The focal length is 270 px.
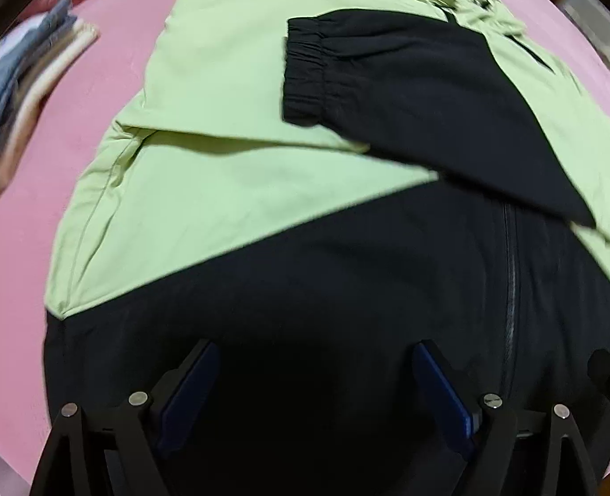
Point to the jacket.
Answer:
[243,192]

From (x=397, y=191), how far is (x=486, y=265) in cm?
6.9

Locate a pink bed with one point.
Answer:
(9, 325)

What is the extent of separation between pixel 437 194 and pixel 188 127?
15.1cm

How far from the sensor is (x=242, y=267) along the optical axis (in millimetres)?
136

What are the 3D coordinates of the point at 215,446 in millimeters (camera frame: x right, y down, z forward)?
(-49, 104, 112)

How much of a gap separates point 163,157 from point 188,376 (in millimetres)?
130

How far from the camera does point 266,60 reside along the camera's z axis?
6.52 inches

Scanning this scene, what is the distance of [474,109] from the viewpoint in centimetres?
15.2

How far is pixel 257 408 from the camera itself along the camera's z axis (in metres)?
0.12

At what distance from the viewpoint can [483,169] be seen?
0.14m

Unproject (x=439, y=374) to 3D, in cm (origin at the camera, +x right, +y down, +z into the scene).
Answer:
(5.0, 4.7, 8.6)

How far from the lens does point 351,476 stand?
4.20 inches

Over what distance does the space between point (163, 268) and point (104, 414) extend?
87mm

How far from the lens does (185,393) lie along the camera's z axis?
0.08m

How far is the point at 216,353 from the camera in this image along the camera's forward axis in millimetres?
117
